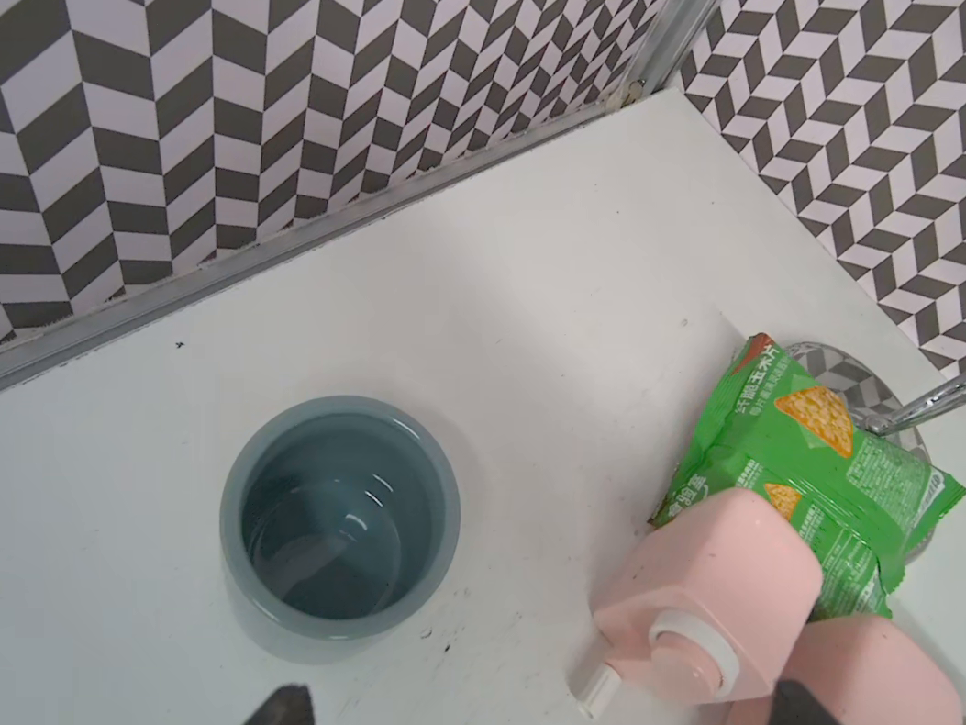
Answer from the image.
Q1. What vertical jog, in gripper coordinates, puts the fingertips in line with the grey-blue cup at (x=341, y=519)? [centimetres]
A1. 9.3 centimetres down

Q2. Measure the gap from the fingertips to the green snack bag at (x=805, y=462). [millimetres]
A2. Around 273 millimetres

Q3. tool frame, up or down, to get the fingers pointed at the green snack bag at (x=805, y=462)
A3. Down

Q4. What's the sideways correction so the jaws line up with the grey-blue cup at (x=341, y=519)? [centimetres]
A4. 7.2 centimetres left

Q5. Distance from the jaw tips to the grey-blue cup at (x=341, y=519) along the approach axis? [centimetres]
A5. Around 14.4 centimetres

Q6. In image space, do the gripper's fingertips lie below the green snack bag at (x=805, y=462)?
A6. Yes

